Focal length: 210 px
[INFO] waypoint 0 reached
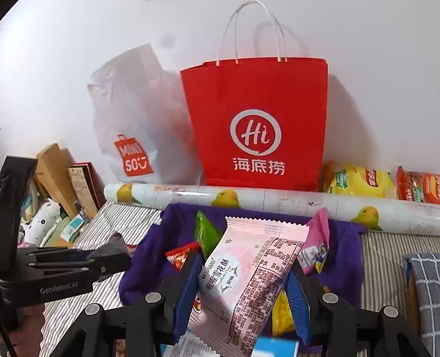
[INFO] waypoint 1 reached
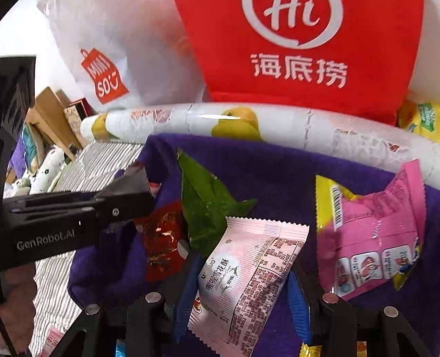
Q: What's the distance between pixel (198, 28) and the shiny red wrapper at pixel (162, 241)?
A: roughly 211 mm
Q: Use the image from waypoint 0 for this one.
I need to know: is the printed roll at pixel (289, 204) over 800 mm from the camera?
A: no
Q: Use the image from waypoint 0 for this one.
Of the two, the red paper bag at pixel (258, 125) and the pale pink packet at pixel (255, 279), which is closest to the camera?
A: the pale pink packet
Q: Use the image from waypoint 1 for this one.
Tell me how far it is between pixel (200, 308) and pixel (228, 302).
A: roughly 17 mm
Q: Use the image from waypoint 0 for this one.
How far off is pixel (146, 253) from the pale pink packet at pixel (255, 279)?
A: roughly 274 mm
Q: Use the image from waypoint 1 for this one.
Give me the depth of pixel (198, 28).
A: roughly 177 mm
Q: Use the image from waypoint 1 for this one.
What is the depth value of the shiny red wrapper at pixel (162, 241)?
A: roughly 174 mm
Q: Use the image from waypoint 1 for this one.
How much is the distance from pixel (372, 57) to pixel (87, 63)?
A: roughly 351 mm
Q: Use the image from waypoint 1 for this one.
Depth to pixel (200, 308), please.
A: roughly 91 mm
